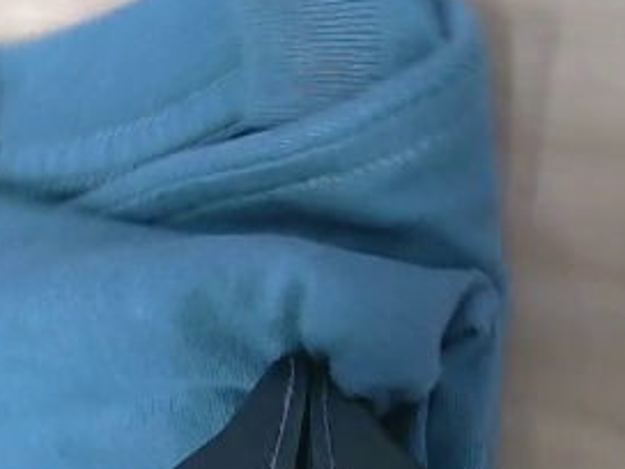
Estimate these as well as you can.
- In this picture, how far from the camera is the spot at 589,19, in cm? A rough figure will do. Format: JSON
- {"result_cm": 13}
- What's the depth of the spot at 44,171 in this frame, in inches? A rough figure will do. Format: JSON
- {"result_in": 7}
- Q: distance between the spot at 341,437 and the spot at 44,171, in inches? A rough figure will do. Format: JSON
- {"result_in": 4}
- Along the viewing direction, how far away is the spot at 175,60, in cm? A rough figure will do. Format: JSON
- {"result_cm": 16}
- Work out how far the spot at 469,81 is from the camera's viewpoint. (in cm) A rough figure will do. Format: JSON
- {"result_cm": 13}
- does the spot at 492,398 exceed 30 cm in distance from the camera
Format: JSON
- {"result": false}
